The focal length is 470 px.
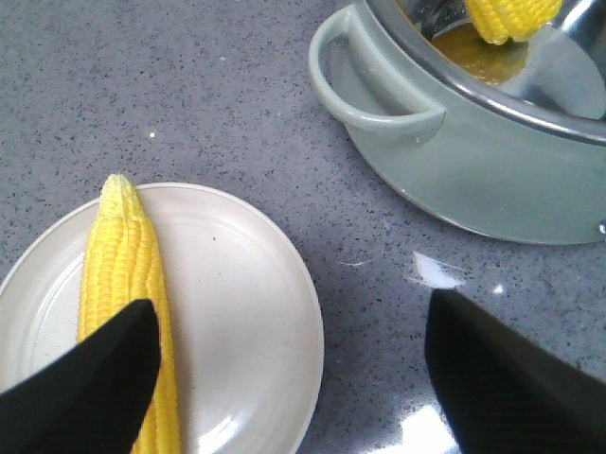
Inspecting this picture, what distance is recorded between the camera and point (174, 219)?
1.001ft

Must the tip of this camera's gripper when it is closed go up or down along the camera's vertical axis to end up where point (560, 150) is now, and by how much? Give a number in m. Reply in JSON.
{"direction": "up", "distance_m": 0.053}

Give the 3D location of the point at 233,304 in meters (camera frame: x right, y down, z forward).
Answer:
(-0.038, 0.060, 0.289)

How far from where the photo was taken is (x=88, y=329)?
0.245m

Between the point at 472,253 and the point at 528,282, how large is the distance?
37 mm

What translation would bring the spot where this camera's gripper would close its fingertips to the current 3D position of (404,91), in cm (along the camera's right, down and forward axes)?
(4.9, -8.2, 9.2)

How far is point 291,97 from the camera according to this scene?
13.97 inches

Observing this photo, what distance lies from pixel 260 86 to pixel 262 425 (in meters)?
0.236

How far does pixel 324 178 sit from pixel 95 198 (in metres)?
0.161

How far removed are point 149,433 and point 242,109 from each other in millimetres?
224

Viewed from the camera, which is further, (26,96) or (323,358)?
(26,96)

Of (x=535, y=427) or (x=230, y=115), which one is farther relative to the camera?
(x=230, y=115)

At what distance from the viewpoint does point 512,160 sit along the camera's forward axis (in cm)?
20.8

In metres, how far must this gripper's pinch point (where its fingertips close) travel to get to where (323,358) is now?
0.175

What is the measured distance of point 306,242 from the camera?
0.311 meters

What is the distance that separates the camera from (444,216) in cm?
27.4

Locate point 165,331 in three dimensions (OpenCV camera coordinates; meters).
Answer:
(-0.072, 0.069, 0.260)

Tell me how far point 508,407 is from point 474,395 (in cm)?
1.4

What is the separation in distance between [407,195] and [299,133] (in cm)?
9.9

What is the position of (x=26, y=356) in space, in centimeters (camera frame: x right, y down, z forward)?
(-15.6, 8.7, 27.4)

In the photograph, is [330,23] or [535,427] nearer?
[535,427]

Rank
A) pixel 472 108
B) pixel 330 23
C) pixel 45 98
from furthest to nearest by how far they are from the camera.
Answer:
pixel 45 98 > pixel 330 23 > pixel 472 108

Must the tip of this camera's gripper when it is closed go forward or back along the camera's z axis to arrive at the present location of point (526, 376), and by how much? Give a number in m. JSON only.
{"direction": "back", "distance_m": 0.042}

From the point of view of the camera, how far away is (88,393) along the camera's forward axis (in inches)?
3.16

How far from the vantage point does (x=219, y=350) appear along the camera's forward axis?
0.280m

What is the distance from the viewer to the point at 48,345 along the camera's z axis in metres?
0.279

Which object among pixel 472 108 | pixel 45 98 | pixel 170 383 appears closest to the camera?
pixel 472 108
